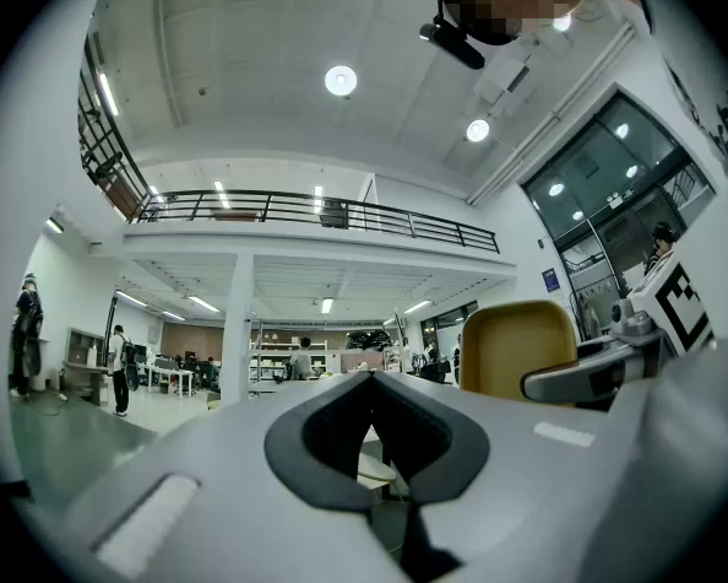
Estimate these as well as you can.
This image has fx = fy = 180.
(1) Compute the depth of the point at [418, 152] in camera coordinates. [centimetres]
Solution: 384.1 cm
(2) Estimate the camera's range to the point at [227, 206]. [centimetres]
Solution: 242.6 cm
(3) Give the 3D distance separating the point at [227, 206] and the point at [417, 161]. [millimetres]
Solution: 4186 mm
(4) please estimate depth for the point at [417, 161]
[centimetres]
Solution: 382.7 cm
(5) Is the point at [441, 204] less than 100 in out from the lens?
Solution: nope
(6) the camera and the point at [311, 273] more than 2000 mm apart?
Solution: yep
